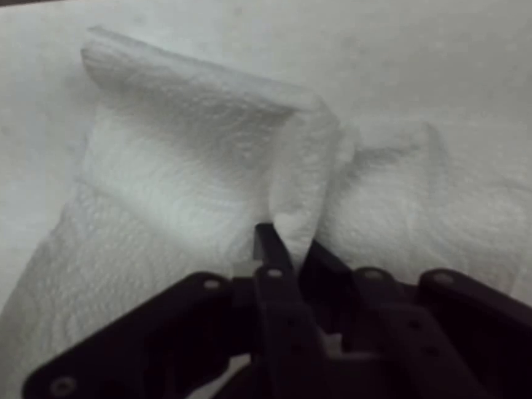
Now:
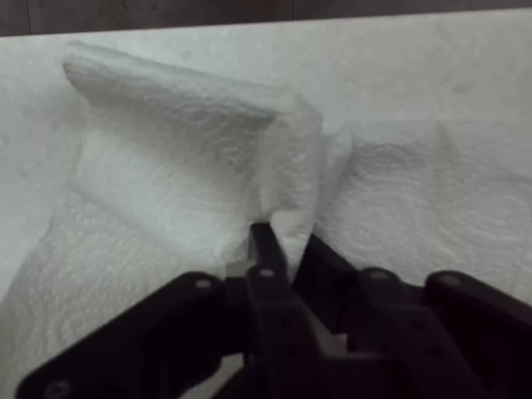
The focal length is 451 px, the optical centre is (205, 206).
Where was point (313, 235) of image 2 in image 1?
moved
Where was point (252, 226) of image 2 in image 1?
moved
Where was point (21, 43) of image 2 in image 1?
[60, 8]
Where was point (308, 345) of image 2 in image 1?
on the gripper
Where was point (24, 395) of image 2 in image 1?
on the gripper
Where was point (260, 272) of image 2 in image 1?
on the gripper
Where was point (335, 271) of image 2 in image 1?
on the gripper
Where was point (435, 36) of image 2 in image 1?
out of view
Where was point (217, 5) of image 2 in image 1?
out of view
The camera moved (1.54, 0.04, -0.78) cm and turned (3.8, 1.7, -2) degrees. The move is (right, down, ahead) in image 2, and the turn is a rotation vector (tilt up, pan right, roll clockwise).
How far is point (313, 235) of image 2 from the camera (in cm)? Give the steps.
Match in image 1: it moved, so can't triangulate
Estimated depth ≈ 15.7 cm
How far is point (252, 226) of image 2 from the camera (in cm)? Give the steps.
Match in image 1: it moved, so can't triangulate
Estimated depth ≈ 16.5 cm
